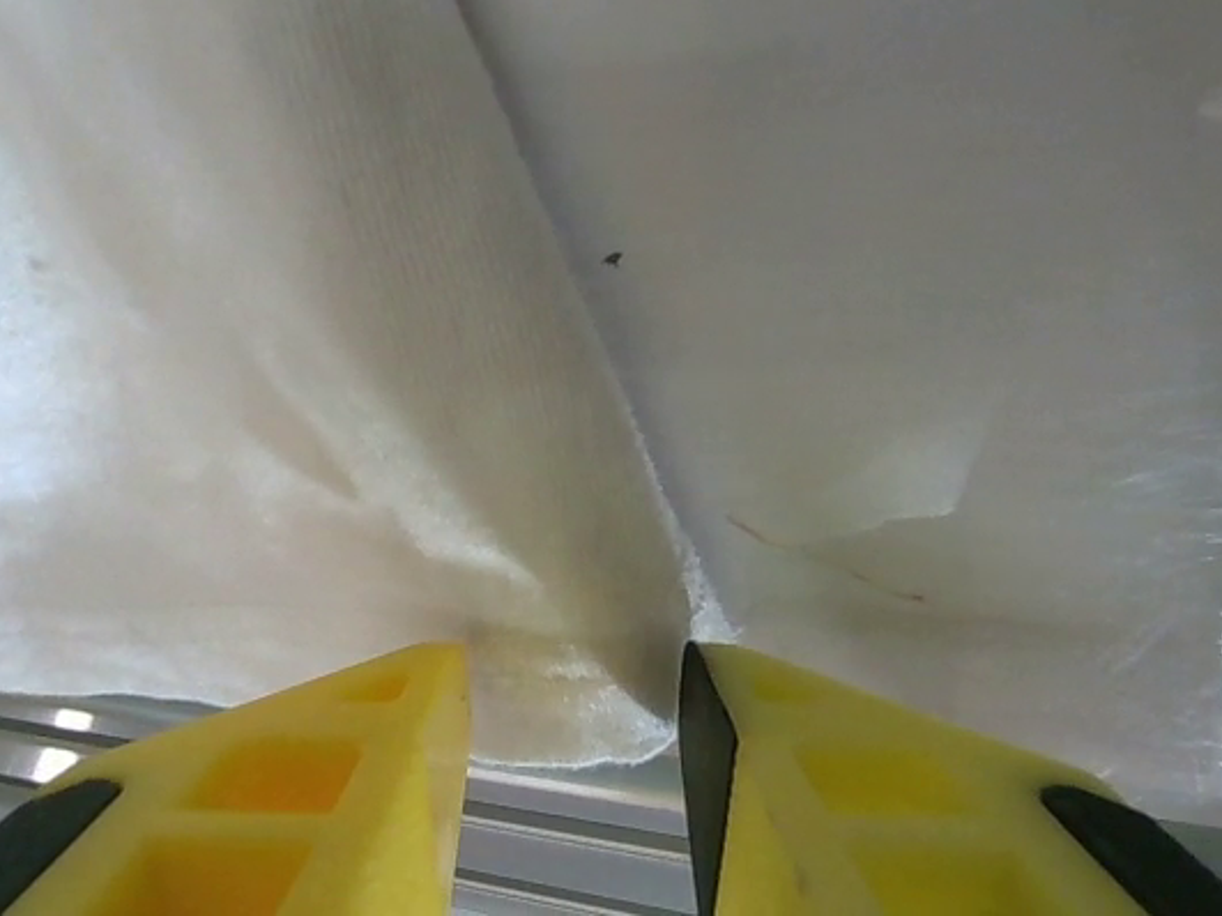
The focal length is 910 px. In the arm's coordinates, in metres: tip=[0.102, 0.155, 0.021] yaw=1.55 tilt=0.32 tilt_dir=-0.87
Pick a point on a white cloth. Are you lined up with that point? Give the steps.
White cloth: pixel (231, 399)
Going straight down, the gripper lands at: (580, 682)
Error right in the picture: about -0.038 m
Error up in the picture: about 0.026 m
Picture right, in the arm's axes = (cos(yaw), sin(yaw)) = (cos(1.55), sin(1.55)) = (0.021, 1.000)
Picture up, in the arm's axes = (-sin(yaw), cos(yaw)) = (-1.000, 0.021)
Move = error right * picture right + error up * picture up = -0.038 * (0.021, 1.000) + 0.026 * (-1.000, 0.021) = (-0.027, -0.037) m
Target = tip + move = (0.102, 0.155) + (-0.027, -0.037) = (0.075, 0.118) m
Distance to move = sqrt((-0.027)^2 + (-0.037)^2) = 0.046 m
Lined up (within 0.02 m)? 0.046 >= 0.02, so no
